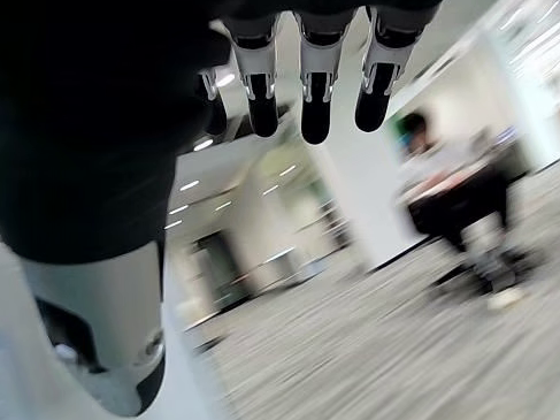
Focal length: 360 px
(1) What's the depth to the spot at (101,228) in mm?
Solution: 60mm
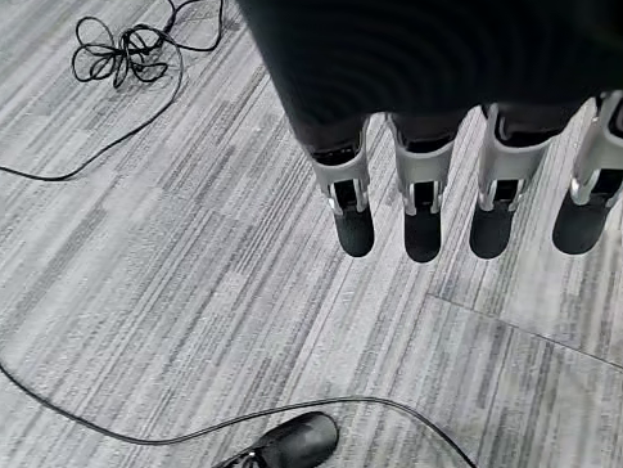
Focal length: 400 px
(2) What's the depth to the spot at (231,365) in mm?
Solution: 627mm
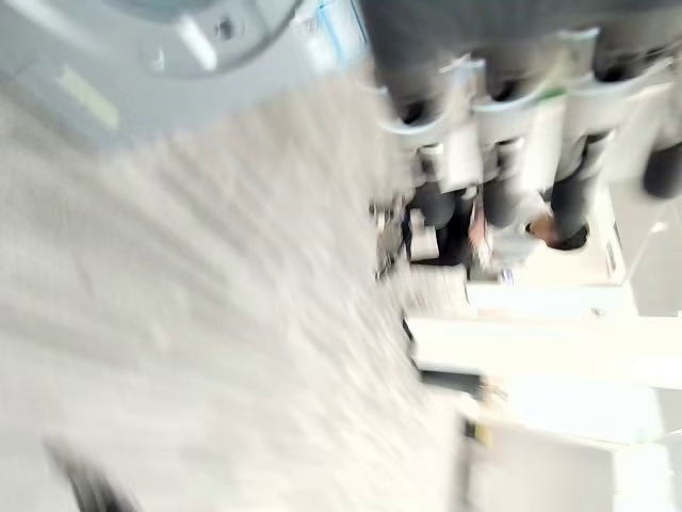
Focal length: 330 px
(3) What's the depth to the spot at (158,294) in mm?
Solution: 931mm
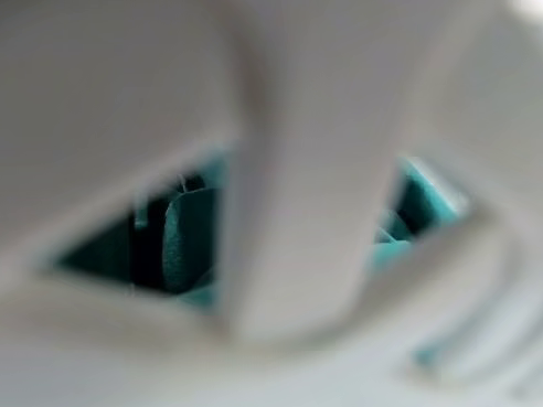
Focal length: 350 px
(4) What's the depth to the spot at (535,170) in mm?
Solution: 49mm
